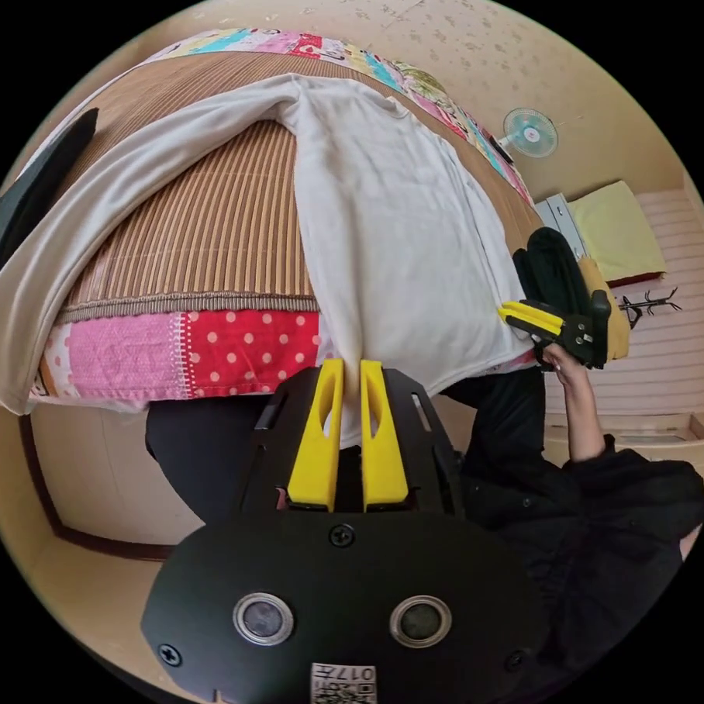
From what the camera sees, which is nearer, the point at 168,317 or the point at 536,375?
the point at 168,317

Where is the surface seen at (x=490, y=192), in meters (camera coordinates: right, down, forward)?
(0.642, -0.757, 0.751)

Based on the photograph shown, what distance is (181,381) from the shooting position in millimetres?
227

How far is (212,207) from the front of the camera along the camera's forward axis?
0.24 m

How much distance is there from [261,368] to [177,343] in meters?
0.11

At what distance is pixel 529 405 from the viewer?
72.2cm

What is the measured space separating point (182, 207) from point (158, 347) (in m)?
0.20

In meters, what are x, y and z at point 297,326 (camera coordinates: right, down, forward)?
(-0.072, -0.034, 0.285)

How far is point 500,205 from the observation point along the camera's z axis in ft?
2.57

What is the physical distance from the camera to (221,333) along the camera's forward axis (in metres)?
0.24

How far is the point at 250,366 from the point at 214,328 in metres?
0.07

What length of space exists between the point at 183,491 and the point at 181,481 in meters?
0.02

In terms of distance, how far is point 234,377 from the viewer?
0.26 meters

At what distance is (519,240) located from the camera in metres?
0.83

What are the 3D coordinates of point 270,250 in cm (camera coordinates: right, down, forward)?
(-10.9, -13.8, 26.8)

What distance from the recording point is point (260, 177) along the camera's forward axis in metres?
0.27

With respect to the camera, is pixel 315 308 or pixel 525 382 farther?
pixel 525 382

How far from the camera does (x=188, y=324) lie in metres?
0.22

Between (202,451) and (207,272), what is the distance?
0.792ft

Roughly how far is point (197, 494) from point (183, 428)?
0.11 m
